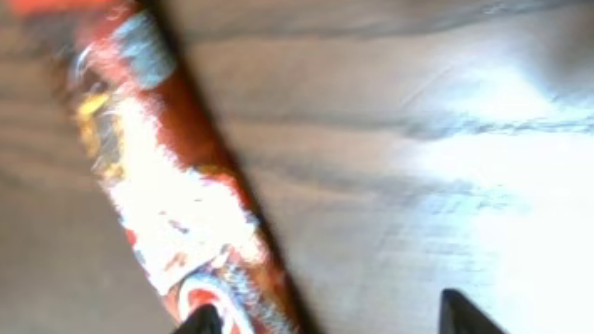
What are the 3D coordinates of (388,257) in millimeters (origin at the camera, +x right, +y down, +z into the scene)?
(26, 26, 157)

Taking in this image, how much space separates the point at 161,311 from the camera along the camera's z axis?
0.835 ft

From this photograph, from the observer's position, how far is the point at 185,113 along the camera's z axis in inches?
6.21

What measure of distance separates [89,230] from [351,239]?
0.452ft

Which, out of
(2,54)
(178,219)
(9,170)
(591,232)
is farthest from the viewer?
(9,170)

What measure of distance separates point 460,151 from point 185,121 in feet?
0.26

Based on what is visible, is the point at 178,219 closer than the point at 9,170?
Yes

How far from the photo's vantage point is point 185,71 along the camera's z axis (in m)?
0.16

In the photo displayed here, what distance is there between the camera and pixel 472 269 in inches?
5.64

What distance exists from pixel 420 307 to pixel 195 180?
3.03 inches

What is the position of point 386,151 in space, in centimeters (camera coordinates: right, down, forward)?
(2.3, -0.4, 13.6)

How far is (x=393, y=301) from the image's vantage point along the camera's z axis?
0.17 meters

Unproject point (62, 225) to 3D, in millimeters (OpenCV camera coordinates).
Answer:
(-109, 27, 258)

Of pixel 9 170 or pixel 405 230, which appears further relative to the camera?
pixel 9 170

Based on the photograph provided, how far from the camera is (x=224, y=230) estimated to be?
17.4 centimetres

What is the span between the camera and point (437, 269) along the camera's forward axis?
0.15 meters

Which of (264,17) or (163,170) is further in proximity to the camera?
(163,170)

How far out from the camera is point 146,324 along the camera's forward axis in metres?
0.27

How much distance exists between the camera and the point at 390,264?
0.519 feet

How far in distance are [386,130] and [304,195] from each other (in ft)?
0.13

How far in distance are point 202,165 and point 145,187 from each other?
0.87 inches

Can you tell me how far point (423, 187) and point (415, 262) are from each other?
0.088ft

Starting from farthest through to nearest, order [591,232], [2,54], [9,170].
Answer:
[9,170] > [2,54] > [591,232]
